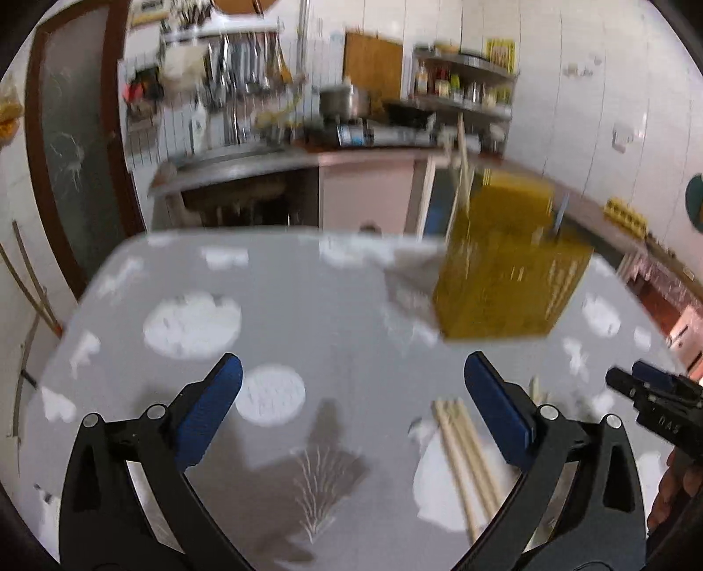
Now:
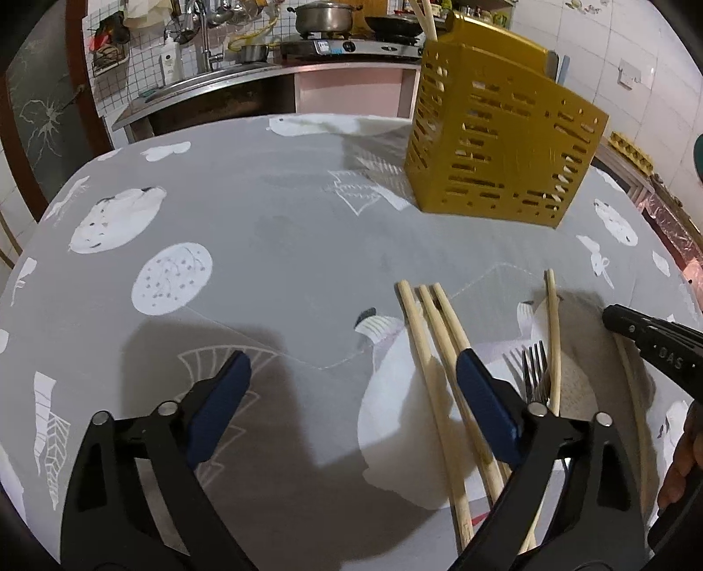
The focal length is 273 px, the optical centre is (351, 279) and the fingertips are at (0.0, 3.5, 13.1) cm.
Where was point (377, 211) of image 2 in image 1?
[418, 348]
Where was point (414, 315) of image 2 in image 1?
[444, 421]
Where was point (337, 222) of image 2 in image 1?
[390, 357]
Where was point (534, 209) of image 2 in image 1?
[530, 328]
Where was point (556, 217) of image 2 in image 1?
[547, 329]
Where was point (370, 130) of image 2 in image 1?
[403, 262]
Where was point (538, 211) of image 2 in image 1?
[532, 329]
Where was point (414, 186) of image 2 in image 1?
[441, 315]
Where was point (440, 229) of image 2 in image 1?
[461, 355]
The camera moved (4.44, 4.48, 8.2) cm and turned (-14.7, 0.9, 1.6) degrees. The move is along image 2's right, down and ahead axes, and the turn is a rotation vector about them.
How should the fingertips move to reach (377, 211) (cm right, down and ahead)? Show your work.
Same point in image 1: (418, 348)
Lens distortion: too large to triangulate
Depth ≈ 19.2 cm
Right of the camera = (x − centre x) × depth ÷ focal length = (377 − 351) × 19.2 ÷ 273 = 1.8 cm
Down from the camera = (y − centre y) × depth ÷ focal length = (211 − 279) × 19.2 ÷ 273 = -4.8 cm
Offset = (right, down, depth) − fingertips = (1.8, -4.8, 19.2) − (0.0, 3.5, 13.1) = (1.8, -8.3, 6.1) cm
Between the fingers? no
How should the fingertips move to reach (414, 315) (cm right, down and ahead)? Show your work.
Same point in image 1: (444, 421)
Lens distortion: too large to triangulate
Depth ≈ 14.0 cm
Right of the camera = (x − centre x) × depth ÷ focal length = (414 − 351) × 14.0 ÷ 273 = 3.2 cm
Down from the camera = (y − centre y) × depth ÷ focal length = (315 − 279) × 14.0 ÷ 273 = 1.8 cm
Offset = (right, down, depth) − fingertips = (3.2, 1.8, 14.0) − (0.0, 3.5, 13.1) = (3.2, -1.7, 0.9) cm
Between the fingers? maybe
